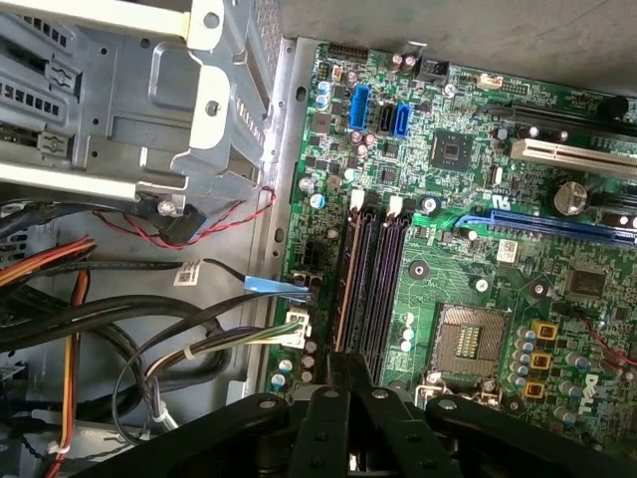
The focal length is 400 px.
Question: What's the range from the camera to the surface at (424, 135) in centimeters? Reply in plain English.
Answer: 22.7 cm.

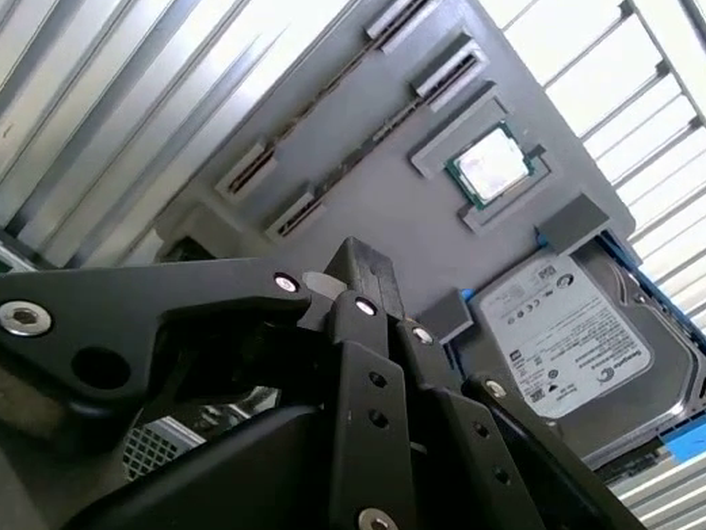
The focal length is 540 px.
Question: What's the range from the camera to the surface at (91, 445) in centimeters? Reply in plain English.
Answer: 6.2 cm.

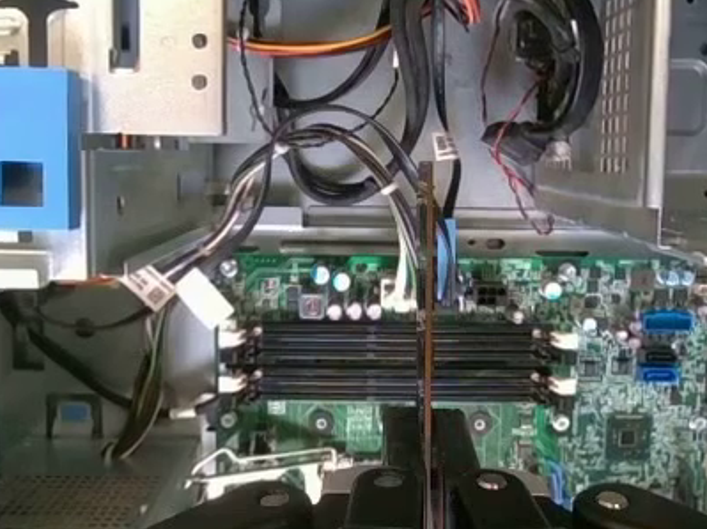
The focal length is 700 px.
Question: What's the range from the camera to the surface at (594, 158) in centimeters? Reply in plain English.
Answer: 24.0 cm.

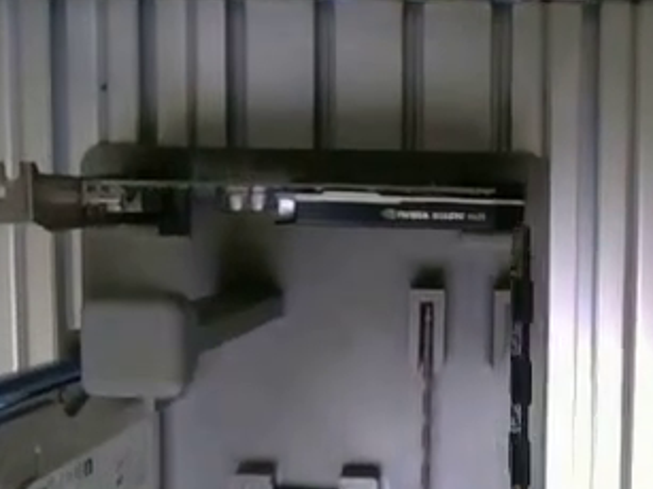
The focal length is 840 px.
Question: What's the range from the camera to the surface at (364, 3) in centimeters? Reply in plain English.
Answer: 37.6 cm.

